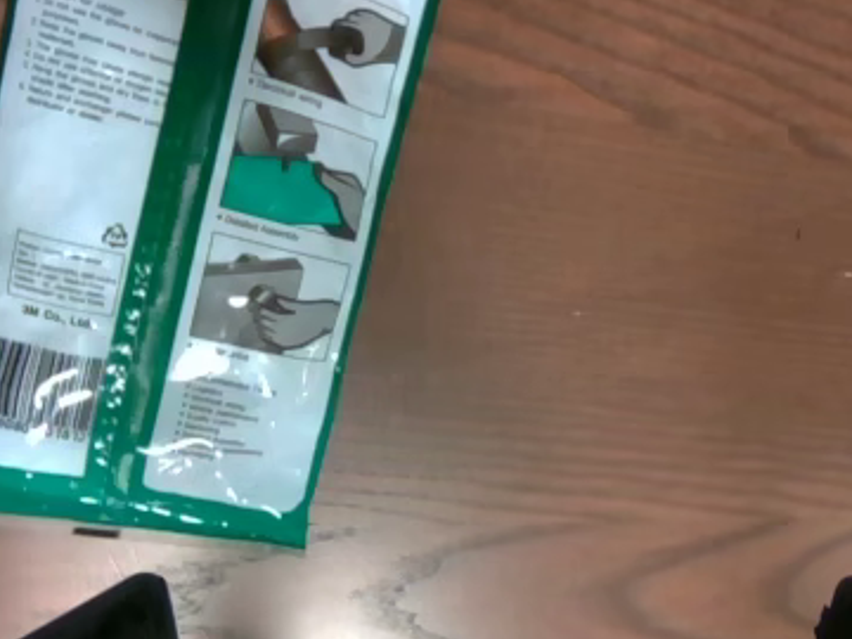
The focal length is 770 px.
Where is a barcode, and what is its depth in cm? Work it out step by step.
Position in the image: (41, 382)
Endpoints: (31, 431), (48, 348)
Size in pixels = √((48 - 31)² + (431 - 348)²) = 85 px
Real size ≈ 3.1 cm
Depth = focal length · real size / size in pixels = 770 · 3.1 / 85 = 28.1 cm
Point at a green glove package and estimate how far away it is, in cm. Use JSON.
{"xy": [204, 100], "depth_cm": 26.3}
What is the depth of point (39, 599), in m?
0.29
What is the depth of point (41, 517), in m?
0.28
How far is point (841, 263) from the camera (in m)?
0.37
